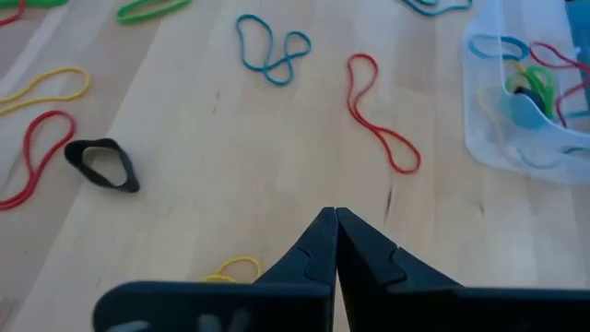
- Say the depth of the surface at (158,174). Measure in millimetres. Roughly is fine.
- 230 millimeters
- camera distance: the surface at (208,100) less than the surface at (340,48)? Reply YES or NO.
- YES
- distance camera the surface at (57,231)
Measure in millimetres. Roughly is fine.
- 205 millimeters
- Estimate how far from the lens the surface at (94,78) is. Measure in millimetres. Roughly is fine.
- 251 millimeters
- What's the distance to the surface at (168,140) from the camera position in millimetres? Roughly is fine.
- 242 millimeters
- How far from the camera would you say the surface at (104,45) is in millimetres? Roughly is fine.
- 264 millimeters
